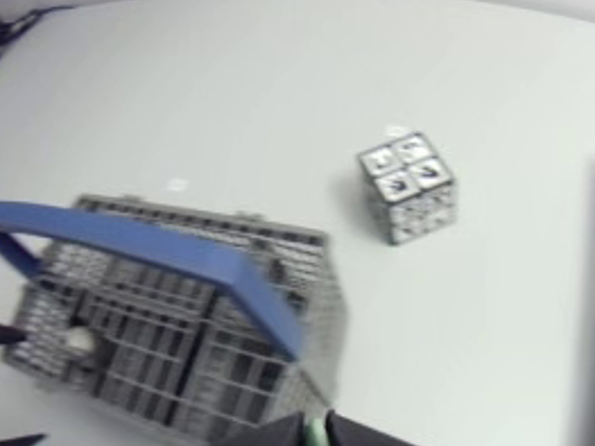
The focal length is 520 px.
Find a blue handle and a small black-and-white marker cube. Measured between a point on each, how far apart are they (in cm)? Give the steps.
Blue handle: pixel (188, 256), depth ≈ 21.5 cm
Small black-and-white marker cube: pixel (410, 177), depth ≈ 39.5 cm
Difference across the image ≈ 14.7 cm
Depth difference = 39.5 - 21.5 = 18.0 cm
Total distance = √(difference across the image² + depth difference²) = √(14.7² + 18.0²) = 23.2 cm
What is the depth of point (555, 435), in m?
0.345
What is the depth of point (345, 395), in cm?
39.1
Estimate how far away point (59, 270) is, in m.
0.346
